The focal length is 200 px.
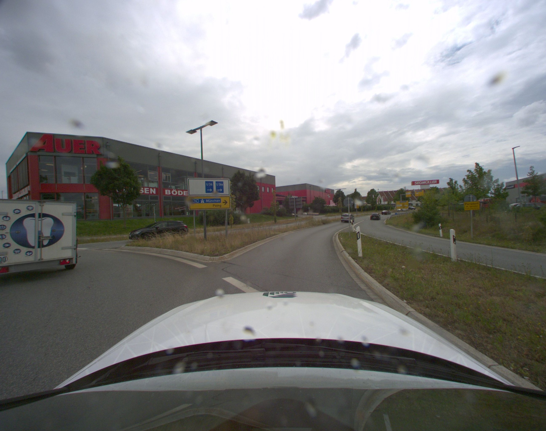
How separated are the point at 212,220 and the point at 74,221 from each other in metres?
25.4

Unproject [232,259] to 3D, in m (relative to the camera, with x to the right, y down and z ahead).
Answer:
(-1.61, 1.62, 7.46)

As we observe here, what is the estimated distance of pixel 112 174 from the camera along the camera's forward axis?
21502 millimetres

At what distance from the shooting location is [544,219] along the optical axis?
43.5 feet

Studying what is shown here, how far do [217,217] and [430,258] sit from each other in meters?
28.3

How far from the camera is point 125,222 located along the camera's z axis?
76.6ft

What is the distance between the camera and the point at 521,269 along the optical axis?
5.62 metres

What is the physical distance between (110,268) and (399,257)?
9.59m

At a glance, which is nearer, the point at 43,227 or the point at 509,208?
the point at 43,227

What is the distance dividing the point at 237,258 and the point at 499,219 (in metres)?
24.2

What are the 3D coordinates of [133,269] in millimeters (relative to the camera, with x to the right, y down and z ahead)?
(-4410, 1680, 6277)

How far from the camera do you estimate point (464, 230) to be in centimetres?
1904

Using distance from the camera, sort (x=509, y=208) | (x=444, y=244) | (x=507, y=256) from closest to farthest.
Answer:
(x=507, y=256) < (x=444, y=244) < (x=509, y=208)

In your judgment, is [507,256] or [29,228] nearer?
[29,228]

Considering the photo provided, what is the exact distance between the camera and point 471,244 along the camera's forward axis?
38.7 feet

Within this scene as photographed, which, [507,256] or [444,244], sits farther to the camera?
[444,244]

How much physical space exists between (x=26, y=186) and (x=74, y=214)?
115ft

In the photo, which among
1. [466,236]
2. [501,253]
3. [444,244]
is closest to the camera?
[501,253]

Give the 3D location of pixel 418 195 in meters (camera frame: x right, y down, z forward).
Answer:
(51.32, -6.70, 74.11)

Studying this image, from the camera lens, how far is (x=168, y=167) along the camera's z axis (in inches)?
392

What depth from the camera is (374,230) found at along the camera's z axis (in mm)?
21267

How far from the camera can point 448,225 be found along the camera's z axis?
22.7m

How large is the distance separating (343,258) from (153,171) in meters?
33.8
